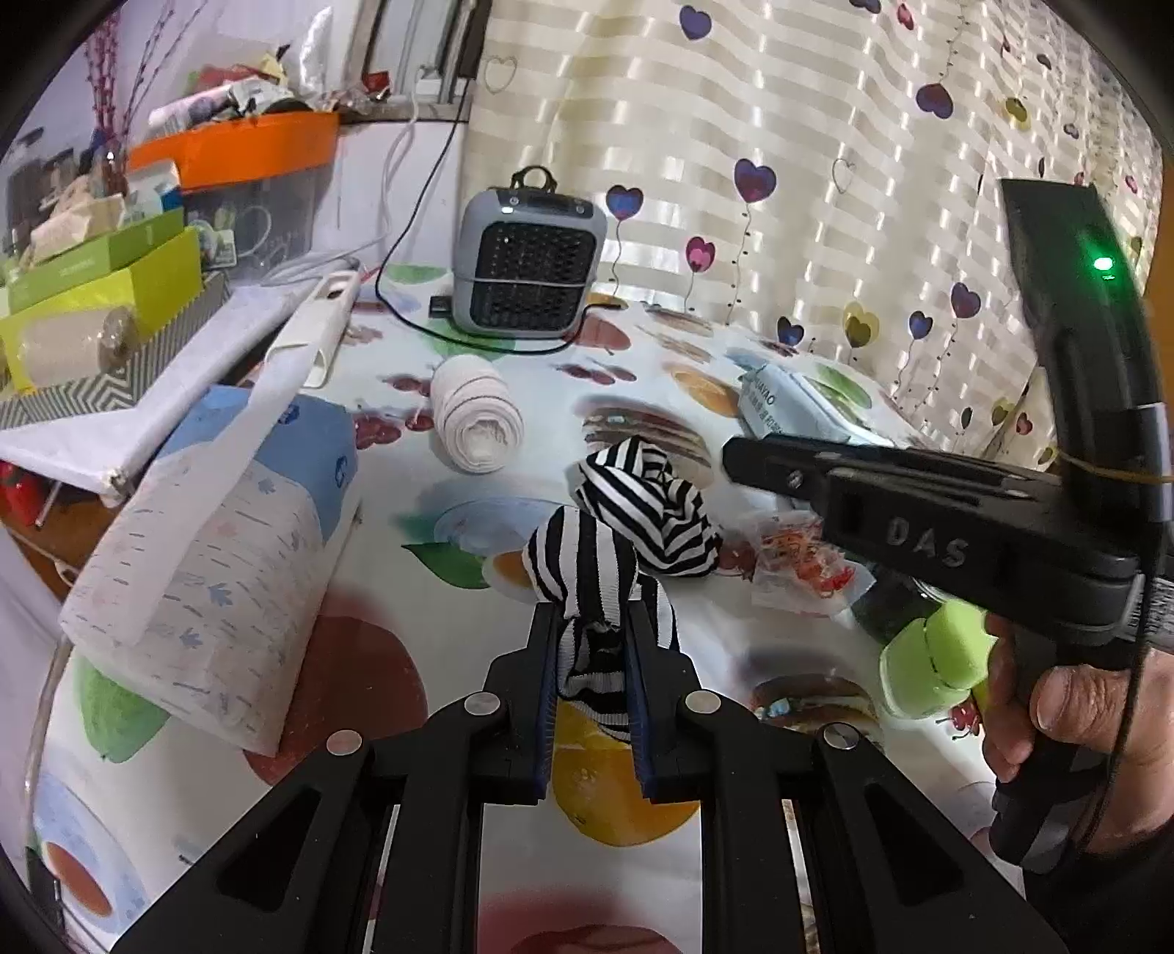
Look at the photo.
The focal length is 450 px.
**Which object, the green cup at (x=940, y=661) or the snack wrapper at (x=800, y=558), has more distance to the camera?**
snack wrapper

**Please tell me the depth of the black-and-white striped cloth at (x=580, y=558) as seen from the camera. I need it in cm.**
12.7

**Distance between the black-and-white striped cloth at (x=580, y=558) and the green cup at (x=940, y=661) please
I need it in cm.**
19.5

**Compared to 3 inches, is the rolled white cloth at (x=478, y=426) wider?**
no

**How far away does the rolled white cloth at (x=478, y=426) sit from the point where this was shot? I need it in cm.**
22.4

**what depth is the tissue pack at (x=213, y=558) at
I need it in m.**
0.103

